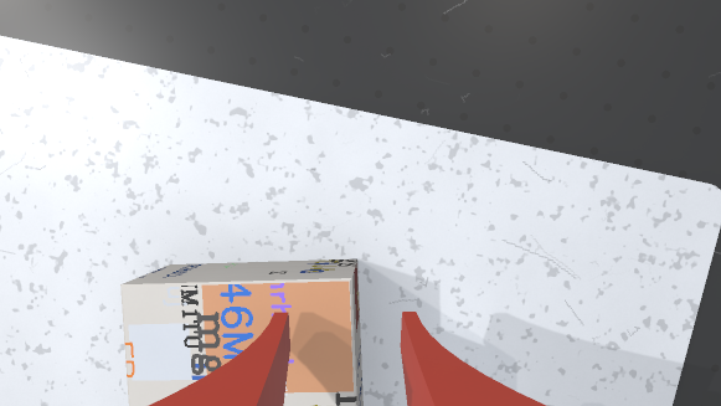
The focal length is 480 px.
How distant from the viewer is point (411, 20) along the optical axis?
0.201 metres

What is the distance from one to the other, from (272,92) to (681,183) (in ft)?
0.566

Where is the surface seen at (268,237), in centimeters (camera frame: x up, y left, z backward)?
(-1.5, 4.0, -20.7)

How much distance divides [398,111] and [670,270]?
130 mm

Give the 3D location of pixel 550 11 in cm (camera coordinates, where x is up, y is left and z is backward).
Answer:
(7.8, -7.7, -19.9)

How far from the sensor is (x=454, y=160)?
0.664 feet

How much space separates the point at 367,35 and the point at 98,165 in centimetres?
12.9

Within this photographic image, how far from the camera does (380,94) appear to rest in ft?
0.668

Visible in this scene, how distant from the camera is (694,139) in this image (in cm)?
19.9

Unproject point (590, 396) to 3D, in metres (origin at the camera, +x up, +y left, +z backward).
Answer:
(-0.082, -0.097, -0.205)

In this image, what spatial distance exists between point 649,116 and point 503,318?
0.335ft

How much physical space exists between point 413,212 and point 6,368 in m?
0.195

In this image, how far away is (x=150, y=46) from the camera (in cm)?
20.6

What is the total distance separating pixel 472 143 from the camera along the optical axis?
0.662 ft

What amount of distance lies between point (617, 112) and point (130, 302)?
0.201 metres

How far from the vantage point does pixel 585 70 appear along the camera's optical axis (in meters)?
0.200

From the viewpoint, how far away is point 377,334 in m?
0.207

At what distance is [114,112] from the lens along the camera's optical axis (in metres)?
0.207
